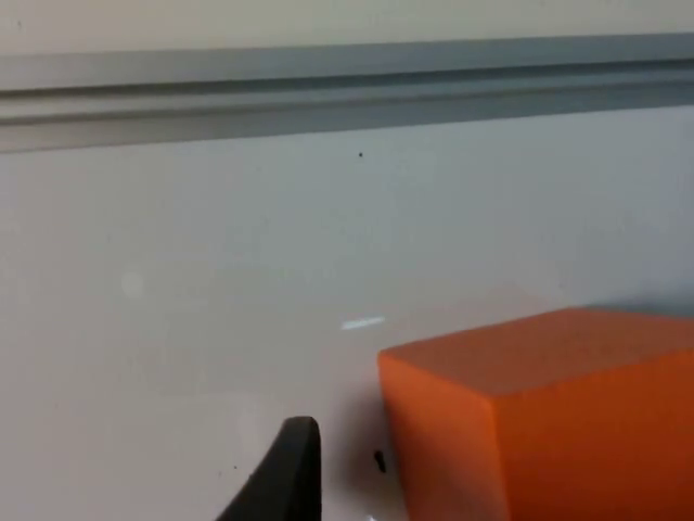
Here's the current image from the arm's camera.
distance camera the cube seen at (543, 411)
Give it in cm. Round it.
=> It's 10 centimetres away.
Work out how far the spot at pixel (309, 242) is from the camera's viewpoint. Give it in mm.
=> Estimated at 142 millimetres.
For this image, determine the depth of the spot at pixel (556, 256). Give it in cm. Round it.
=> Around 16 centimetres.
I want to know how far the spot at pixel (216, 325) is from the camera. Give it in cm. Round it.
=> It's roughly 14 centimetres from the lens.
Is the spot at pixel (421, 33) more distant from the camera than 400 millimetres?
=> no
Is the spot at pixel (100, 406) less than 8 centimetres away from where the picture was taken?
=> no
